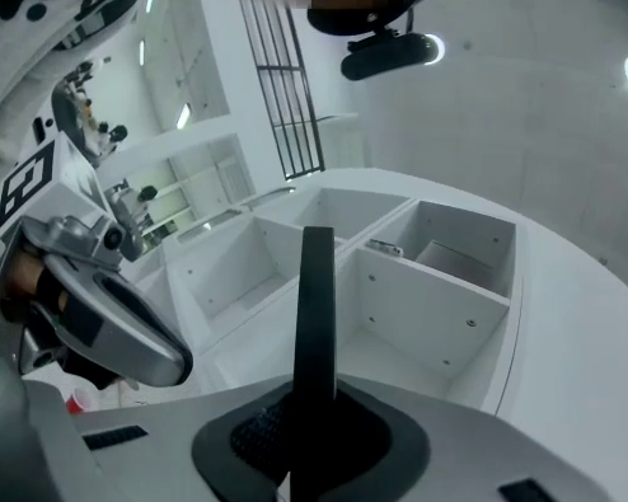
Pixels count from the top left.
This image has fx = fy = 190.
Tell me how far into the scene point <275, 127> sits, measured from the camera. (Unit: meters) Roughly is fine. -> About 2.53m from the camera.
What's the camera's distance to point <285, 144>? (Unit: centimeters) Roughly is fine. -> Its depth is about 262cm.
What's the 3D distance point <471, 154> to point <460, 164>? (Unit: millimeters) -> ~236mm
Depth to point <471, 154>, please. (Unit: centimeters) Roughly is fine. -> Looks like 243cm.
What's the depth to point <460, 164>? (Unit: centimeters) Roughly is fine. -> I'd estimate 262cm.
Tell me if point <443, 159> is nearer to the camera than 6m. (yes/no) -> Yes
